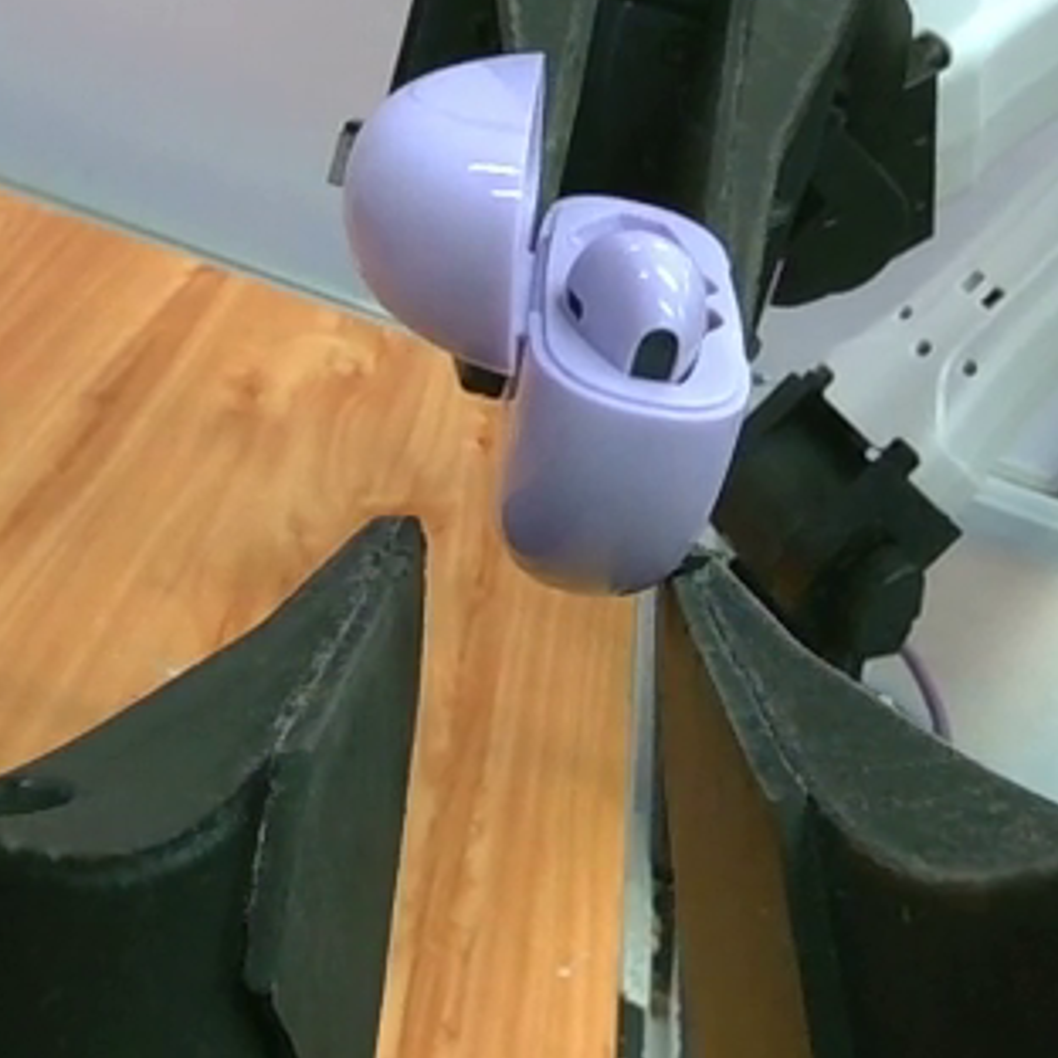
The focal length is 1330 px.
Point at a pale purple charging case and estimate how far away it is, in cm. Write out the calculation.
Position in the image: (625, 371)
Endpoints: (438, 72), (693, 539)
Size in the image = √((693 − 438)² + (539 − 72)²) = 532 px
Physical size ≈ 4.8 cm
Depth = focal length × physical size ÷ size in the image = 1330 × 4.8 ÷ 532 = 12.0 cm
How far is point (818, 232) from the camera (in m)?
0.33
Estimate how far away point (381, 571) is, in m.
0.12
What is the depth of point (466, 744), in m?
0.50
